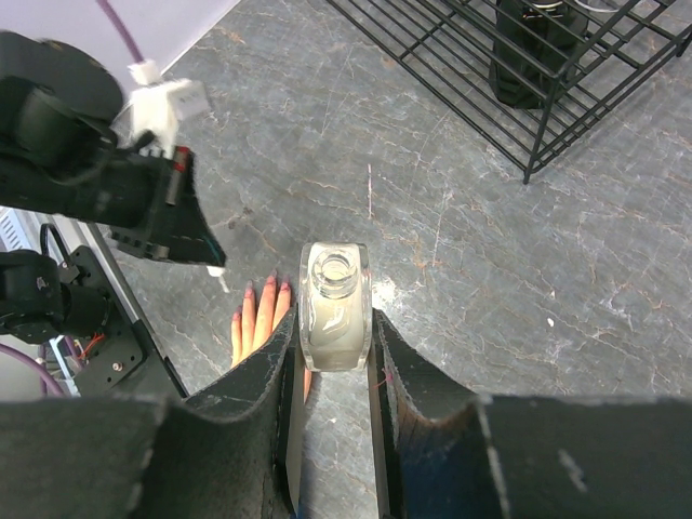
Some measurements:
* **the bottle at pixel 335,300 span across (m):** 0.02
